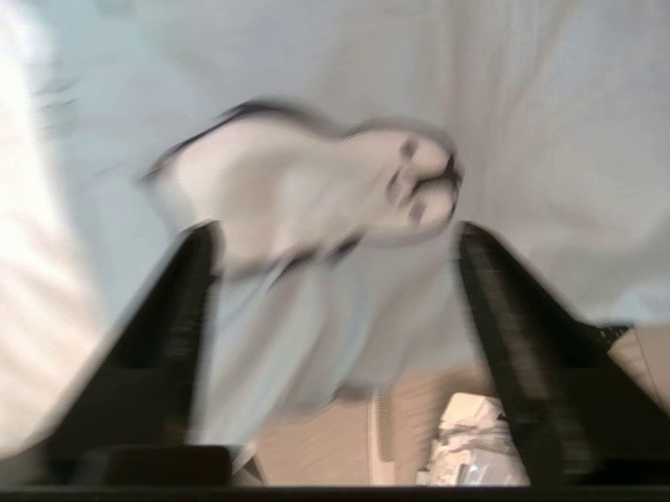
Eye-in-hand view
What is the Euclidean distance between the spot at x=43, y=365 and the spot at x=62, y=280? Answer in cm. Roughly 7.1 centimetres
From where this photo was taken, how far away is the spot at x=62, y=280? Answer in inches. Roughly 14.0 inches
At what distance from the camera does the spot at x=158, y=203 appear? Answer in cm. Roughly 34.4 centimetres
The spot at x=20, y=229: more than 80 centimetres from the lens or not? No
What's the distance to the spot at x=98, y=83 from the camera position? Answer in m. Roughly 0.321 metres
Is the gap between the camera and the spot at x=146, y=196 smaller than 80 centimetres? Yes
